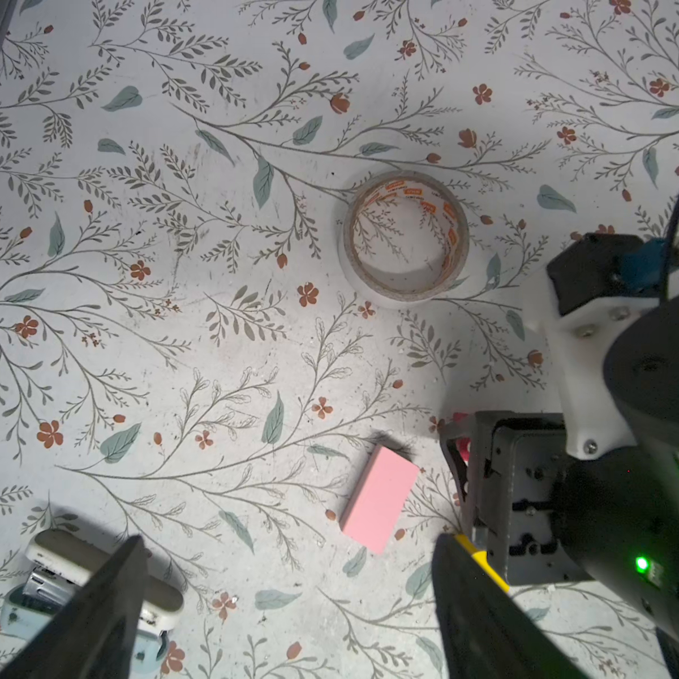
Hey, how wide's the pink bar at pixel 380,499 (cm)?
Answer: 3.3 cm.
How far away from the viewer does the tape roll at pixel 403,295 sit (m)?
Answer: 0.264 m.
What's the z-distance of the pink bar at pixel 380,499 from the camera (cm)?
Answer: 25.6 cm.
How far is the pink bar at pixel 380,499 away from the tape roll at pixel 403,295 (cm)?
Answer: 13.0 cm.
